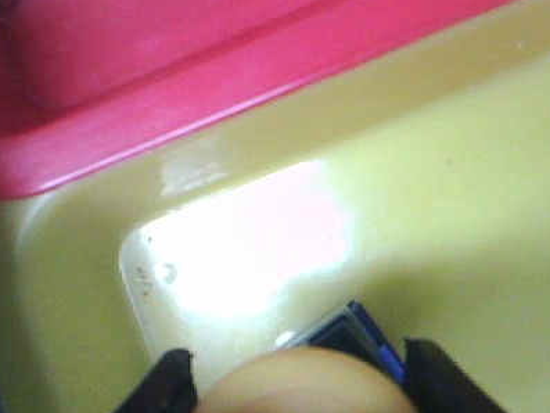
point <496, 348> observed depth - 16.7cm
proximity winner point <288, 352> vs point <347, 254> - Point <288, 352>
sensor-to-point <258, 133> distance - 15.6cm
